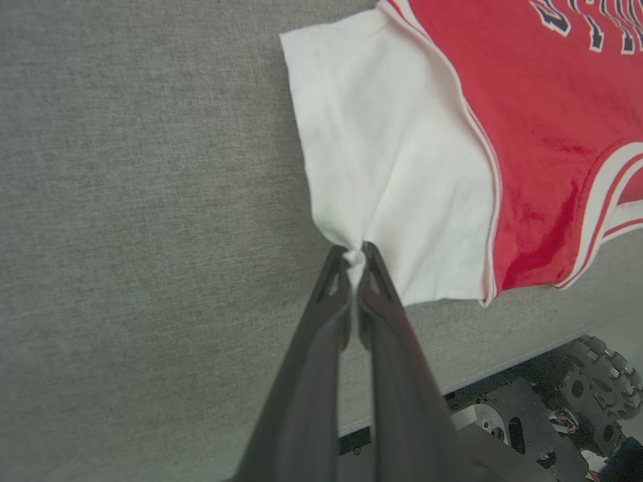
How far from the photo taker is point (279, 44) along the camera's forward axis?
0.139 meters

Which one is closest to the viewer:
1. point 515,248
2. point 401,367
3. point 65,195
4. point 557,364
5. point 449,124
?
point 401,367

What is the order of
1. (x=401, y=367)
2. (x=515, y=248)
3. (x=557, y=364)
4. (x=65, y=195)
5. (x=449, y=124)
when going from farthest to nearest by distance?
1. (x=557, y=364)
2. (x=515, y=248)
3. (x=449, y=124)
4. (x=65, y=195)
5. (x=401, y=367)

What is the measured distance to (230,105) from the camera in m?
0.136

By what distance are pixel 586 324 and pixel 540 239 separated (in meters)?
0.094

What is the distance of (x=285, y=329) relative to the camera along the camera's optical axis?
15.3 cm

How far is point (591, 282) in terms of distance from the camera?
20.8 centimetres

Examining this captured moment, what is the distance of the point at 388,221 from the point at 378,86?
5.8cm

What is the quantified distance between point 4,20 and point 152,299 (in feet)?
0.380

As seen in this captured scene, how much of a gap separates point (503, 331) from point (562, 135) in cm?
12.2

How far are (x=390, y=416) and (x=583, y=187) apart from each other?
0.201 m

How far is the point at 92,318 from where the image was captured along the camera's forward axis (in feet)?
0.427

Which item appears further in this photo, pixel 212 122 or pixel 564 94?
pixel 564 94

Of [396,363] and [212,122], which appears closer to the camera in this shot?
[396,363]

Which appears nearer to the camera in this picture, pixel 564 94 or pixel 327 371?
pixel 327 371

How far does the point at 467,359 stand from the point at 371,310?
5.60 inches

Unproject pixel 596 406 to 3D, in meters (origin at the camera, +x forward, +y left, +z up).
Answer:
(0.440, -0.396, -0.240)

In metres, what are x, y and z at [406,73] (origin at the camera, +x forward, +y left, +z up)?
(0.142, -0.038, 0.075)

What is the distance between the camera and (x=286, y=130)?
0.467 feet

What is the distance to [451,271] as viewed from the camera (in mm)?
163

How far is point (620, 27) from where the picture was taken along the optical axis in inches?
7.49

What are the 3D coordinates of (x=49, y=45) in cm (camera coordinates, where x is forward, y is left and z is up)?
(11.9, 10.1, 7.2)

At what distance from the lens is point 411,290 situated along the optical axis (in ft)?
0.505
